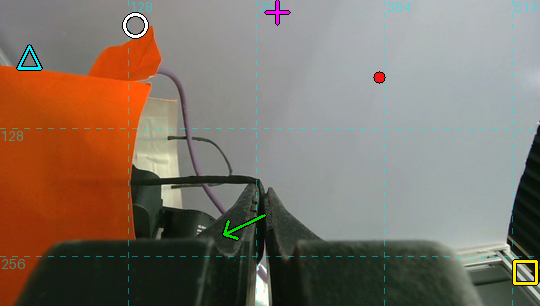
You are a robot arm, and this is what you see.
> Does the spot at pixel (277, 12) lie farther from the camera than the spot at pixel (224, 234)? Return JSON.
{"value": true}
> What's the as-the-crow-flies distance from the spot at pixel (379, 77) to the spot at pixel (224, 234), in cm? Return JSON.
{"value_cm": 51.3}
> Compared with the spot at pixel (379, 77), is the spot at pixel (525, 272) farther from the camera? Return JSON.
{"value": true}
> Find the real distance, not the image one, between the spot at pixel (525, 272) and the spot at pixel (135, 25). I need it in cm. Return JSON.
{"value_cm": 99.4}
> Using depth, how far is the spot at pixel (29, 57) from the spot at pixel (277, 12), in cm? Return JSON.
{"value_cm": 49.5}
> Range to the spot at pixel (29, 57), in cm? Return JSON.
{"value_cm": 53.7}
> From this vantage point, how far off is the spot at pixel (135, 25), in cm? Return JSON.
{"value_cm": 50.2}
